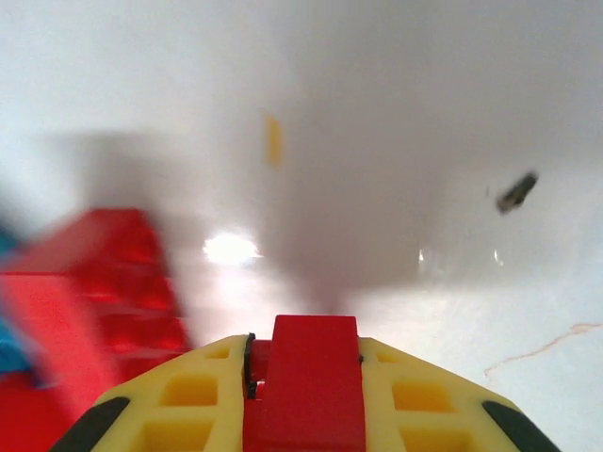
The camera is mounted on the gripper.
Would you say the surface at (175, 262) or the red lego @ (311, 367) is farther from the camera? The surface at (175, 262).
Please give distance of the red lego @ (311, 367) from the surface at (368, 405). 1.3 centimeters or so.
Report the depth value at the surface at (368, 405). Maybe 6.2 centimeters.
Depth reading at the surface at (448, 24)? That's 7.1 centimeters.
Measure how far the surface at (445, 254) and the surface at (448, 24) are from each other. I'd say 5.3 centimeters.
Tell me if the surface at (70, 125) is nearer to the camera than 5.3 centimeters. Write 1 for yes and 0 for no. 0
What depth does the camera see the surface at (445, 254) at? 9.5 centimeters or so.
